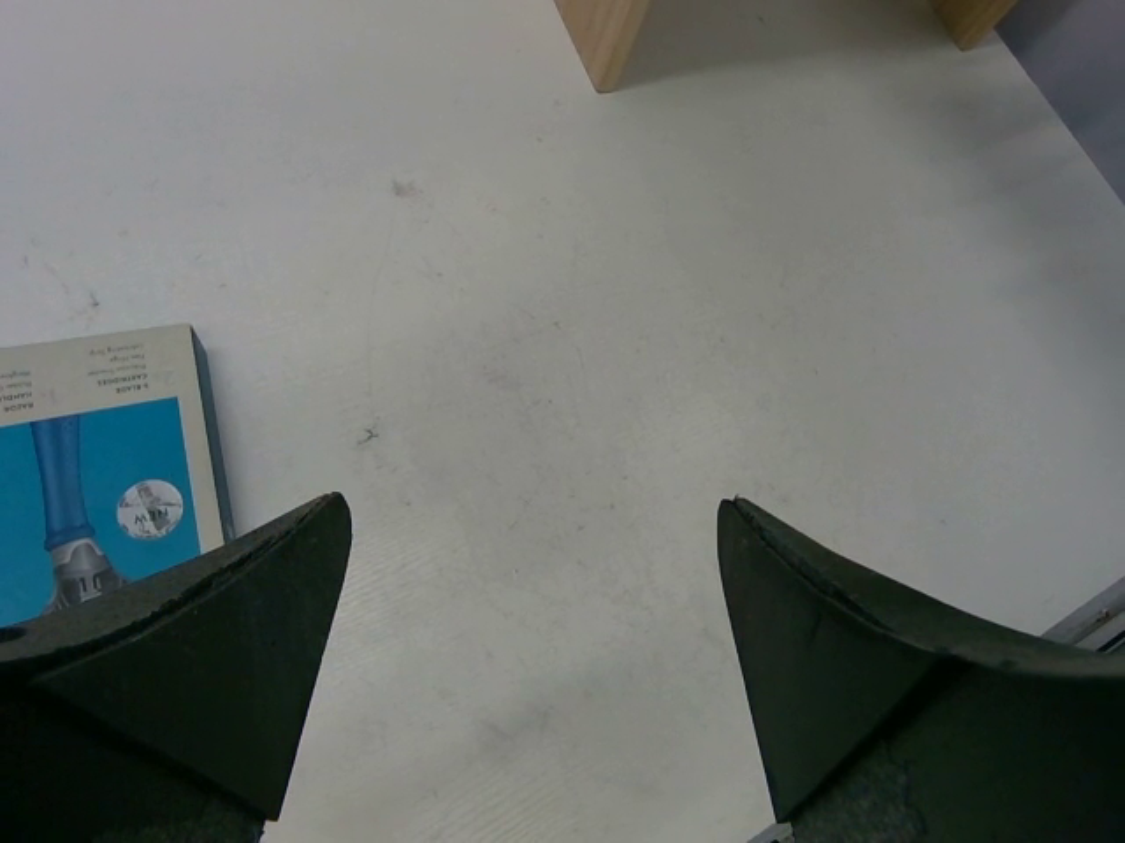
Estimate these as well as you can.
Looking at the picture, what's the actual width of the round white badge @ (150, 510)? 29 mm wide.
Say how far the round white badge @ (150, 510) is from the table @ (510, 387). Approximately 202 mm.
